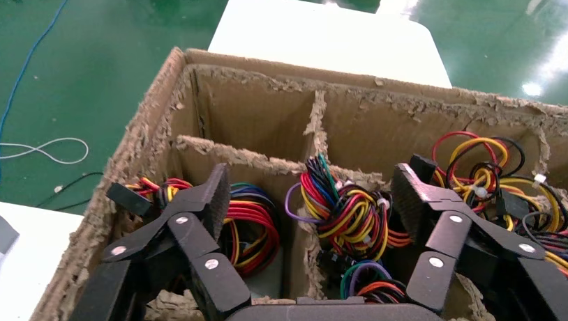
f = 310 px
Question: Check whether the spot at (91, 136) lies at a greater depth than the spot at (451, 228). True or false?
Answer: True

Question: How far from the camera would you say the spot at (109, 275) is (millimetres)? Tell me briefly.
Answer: About 84mm from the camera.

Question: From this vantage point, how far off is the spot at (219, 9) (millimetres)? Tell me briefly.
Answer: About 2101mm.

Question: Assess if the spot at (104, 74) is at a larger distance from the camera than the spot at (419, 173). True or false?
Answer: True

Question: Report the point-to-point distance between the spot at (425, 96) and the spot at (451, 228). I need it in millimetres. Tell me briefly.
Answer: 167mm

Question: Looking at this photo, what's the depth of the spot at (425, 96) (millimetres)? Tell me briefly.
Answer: It's about 238mm away.

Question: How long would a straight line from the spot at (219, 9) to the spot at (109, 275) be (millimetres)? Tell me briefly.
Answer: About 2319mm.

